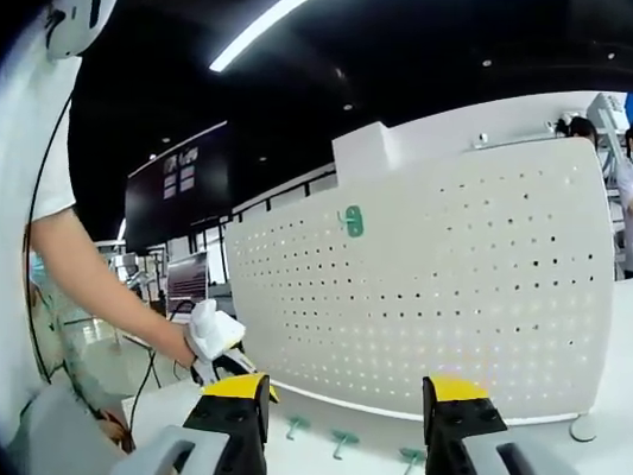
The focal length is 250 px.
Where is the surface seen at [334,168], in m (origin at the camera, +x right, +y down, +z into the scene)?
(0.263, -1.083, 3.806)

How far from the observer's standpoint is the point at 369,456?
0.23 metres

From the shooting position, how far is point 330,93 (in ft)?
7.94

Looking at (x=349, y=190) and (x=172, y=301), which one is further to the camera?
(x=172, y=301)

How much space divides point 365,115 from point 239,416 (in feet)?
10.51

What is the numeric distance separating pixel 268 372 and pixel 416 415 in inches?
13.50

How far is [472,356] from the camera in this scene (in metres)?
0.25

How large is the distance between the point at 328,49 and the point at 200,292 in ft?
7.27

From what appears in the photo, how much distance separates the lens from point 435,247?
0.28m

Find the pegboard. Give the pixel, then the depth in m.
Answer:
[445,301], 0.273 m

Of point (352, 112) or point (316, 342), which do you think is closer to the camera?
point (316, 342)

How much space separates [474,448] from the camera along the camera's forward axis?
0.123 feet

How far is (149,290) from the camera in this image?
4.18 metres

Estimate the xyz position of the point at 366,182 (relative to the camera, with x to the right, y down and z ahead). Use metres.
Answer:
(0.069, -0.078, 0.343)

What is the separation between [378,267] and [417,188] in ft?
0.39

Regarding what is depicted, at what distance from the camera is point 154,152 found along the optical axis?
2711mm

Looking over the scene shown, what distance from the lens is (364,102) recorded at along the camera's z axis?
8.428ft

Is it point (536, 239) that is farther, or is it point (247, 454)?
point (536, 239)
